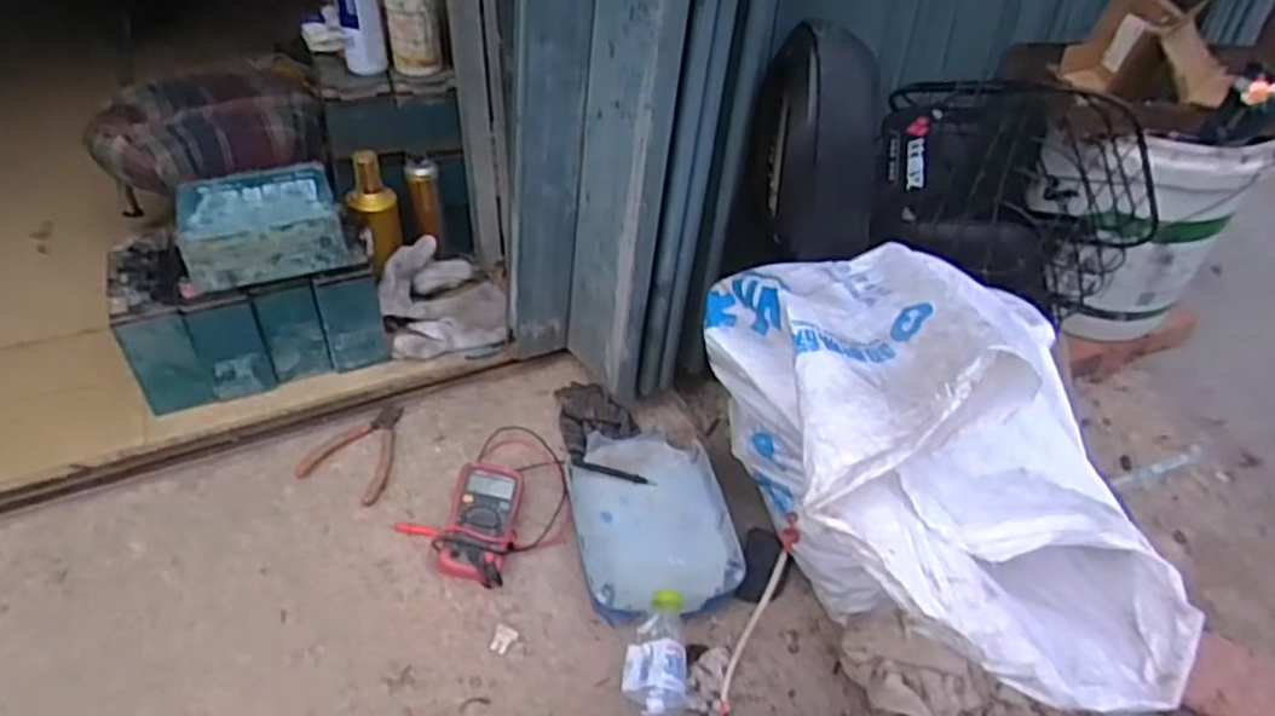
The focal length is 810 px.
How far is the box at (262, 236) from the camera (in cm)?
102.3
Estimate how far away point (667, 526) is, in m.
0.93
